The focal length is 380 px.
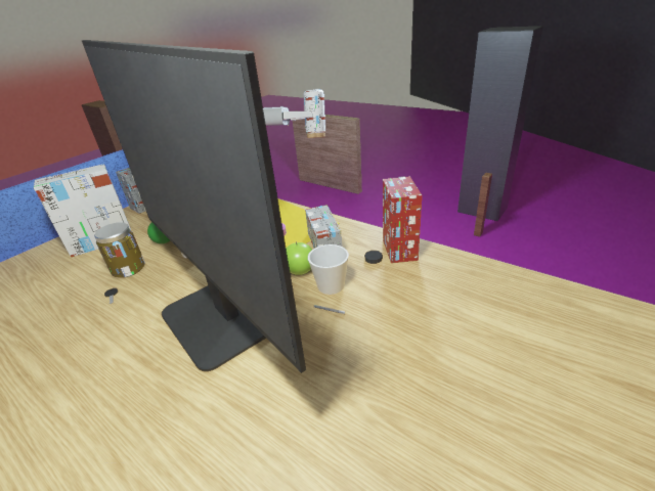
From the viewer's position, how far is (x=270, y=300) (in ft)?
1.543

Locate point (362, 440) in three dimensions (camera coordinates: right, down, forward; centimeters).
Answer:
(4.9, 27.1, 53.3)

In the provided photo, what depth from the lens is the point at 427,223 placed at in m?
2.684

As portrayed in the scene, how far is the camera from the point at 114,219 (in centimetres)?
102.0

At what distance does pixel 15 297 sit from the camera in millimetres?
879

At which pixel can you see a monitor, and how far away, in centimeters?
[206, 189], 49.0 centimeters

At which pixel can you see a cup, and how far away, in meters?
(329, 275), 0.761 meters

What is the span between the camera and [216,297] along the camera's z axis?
2.397ft

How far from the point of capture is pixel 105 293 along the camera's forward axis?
0.860 metres

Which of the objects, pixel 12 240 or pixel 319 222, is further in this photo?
pixel 12 240

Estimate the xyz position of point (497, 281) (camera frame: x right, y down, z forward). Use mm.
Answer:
(351, 75, 791)

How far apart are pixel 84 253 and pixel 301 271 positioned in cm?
61.8

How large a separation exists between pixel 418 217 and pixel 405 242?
0.217 feet

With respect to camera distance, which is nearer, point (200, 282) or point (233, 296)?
point (233, 296)

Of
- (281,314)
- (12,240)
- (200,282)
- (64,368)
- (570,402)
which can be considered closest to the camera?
(281,314)

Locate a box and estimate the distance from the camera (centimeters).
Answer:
(80, 206), 96.5 centimeters

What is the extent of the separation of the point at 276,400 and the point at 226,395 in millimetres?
83

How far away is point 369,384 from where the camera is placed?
608 millimetres

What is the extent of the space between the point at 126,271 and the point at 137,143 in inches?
13.82

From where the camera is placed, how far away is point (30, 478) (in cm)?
52.5
